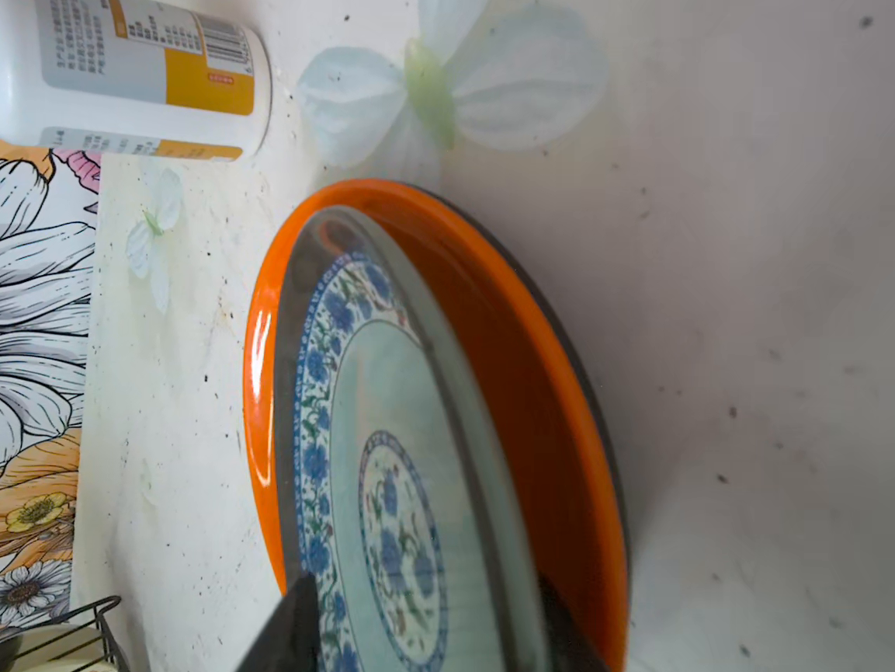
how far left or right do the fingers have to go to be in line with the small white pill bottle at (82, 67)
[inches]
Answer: 3.9 to the left
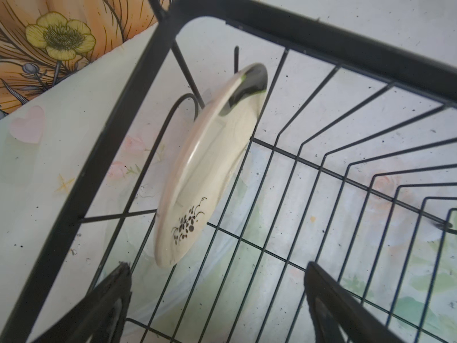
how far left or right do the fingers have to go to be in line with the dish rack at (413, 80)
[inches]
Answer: 3.4 to the right
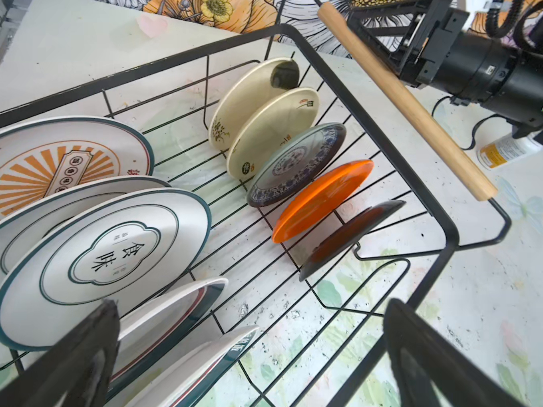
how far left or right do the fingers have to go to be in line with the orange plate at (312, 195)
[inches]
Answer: 2.5 to the right
